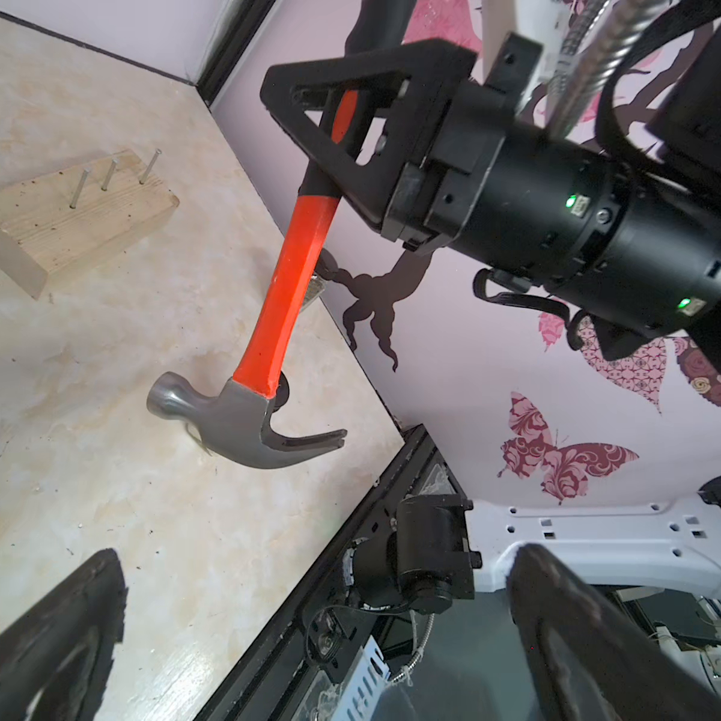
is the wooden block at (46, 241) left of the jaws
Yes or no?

yes

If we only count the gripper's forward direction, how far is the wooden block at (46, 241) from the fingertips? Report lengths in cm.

28.6

